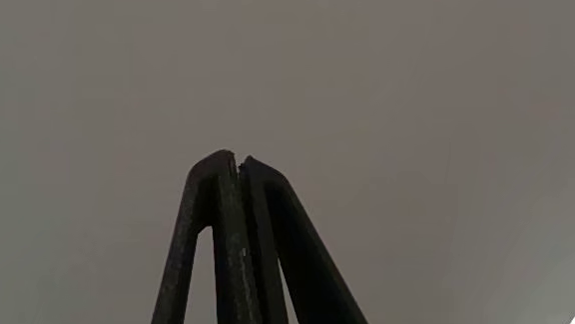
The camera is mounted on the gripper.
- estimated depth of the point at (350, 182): 582mm
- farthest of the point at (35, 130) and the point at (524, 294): the point at (524, 294)
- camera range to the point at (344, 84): 523mm
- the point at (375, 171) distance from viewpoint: 577mm
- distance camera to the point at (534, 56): 523mm
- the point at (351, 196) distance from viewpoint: 591mm
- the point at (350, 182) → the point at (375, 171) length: 23mm
